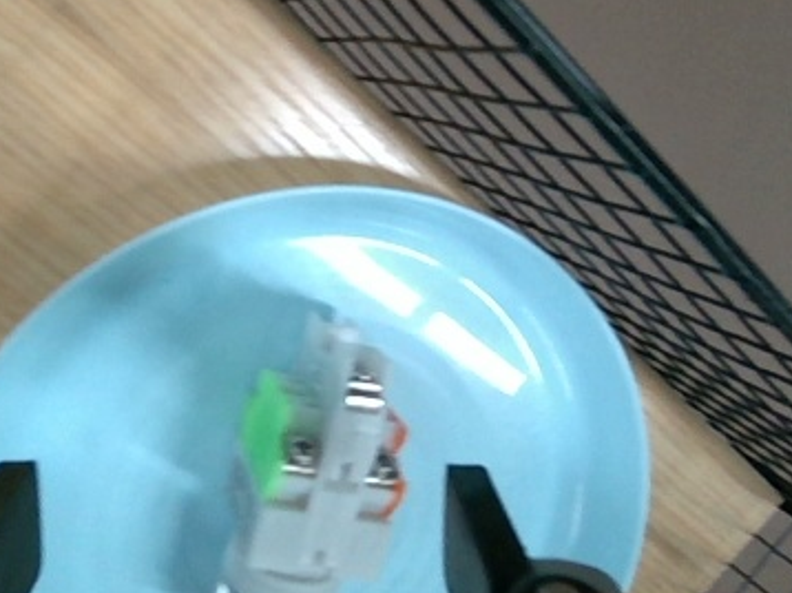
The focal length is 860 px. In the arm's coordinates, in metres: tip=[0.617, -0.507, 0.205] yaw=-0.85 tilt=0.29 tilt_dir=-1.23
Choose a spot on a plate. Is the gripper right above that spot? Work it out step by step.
Plate: at (122, 381)
Going straight down, the gripper lands at: (228, 495)
Error right in the picture ≈ -0.018 m
Error up in the picture ≈ 0.014 m
Picture right, in the arm's axes = (cos(yaw), sin(yaw)) = (cos(-0.85), sin(-0.85)) = (0.660, -0.751)
Picture up, in the arm's axes = (-sin(yaw), cos(yaw)) = (0.751, 0.660)
Move = error right * picture right + error up * picture up = -0.018 * (0.660, -0.751) + 0.014 * (0.751, 0.660) = (-0.001, 0.023) m
Target = tip + move = (0.617, -0.507) + (-0.001, 0.023) = (0.616, -0.484) m
Distance to move = sqrt((-0.001)^2 + 0.023^2) = 0.023 m
Lined up (within 0.02 m)? 0.023 >= 0.02, so no
